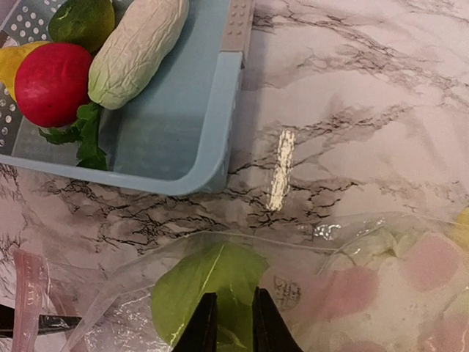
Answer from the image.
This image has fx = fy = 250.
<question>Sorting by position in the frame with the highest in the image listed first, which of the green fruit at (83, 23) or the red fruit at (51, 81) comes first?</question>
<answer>the green fruit</answer>
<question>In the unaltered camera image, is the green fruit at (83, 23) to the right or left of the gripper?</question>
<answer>left</answer>
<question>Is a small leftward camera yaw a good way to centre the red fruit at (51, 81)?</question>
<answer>yes</answer>
